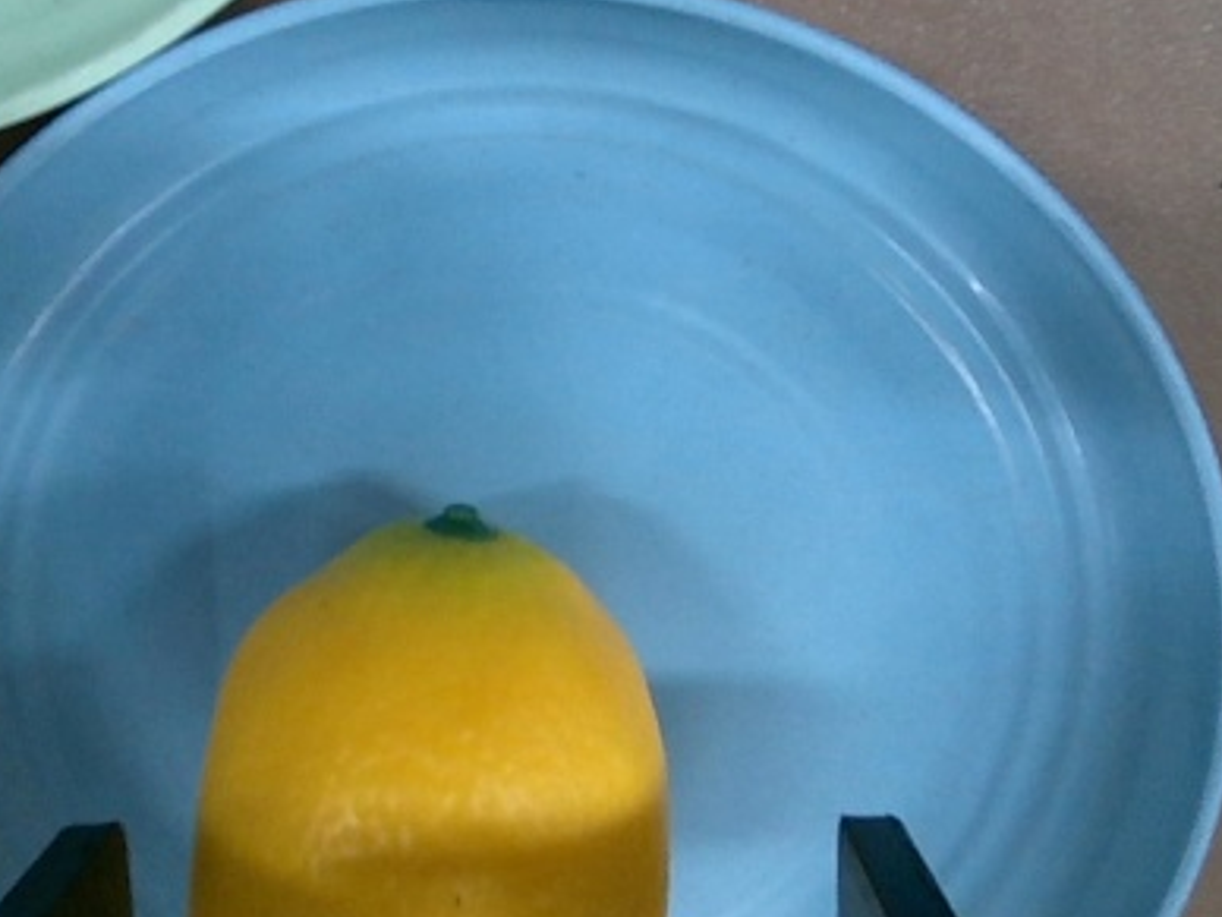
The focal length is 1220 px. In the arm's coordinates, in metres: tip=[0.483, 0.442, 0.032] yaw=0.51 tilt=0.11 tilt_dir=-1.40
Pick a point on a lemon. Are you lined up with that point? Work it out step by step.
Lemon: at (426, 905)
Going straight down, the gripper lands at: (485, 842)
Gap right in the picture ≈ -0.003 m
Gap up in the picture ≈ 0.015 m (measured in the arm's xy plane; from this camera angle, the point appears below the landing spot)
Picture right, in the arm's axes = (cos(yaw), sin(yaw)) = (cos(0.51), sin(0.51)) = (0.873, 0.488)
Picture up, in the arm's axes = (-sin(yaw), cos(yaw)) = (-0.488, 0.873)
Move = gap right × picture right + gap up × picture up = -0.003 × (0.873, 0.488) + 0.015 × (-0.488, 0.873) = (-0.010, 0.012) m
New position = tip + move = (0.483, 0.442) + (-0.010, 0.012) = (0.473, 0.454) m
Distance to move = √((-0.010)² + 0.012²) = 0.016 m
Lined up (within 0.02 m)? 0.016 < 0.02, so yes
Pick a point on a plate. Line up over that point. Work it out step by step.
Plate: at (625, 266)
Going straight down, the gripper lands at: (485, 842)
Gap right in the picture ≈ 0.019 m
Gap up in the picture ≈ 0.075 m
Picture right, in the arm's axes = (cos(yaw), sin(yaw)) = (cos(0.51), sin(0.51)) = (0.873, 0.488)
Picture up, in the arm's axes = (-sin(yaw), cos(yaw)) = (-0.488, 0.873)
Move = gap right × picture right + gap up × picture up = 0.019 × (0.873, 0.488) + 0.075 × (-0.488, 0.873) = (-0.020, 0.075) m
New position = tip + move = (0.483, 0.442) + (-0.020, 0.075) = (0.463, 0.517) m
Distance to move = √((-0.020)² + 0.075²) = 0.078 m
Lined up before the move (within 0.02 m)? 0.078 ≥ 0.02, so no
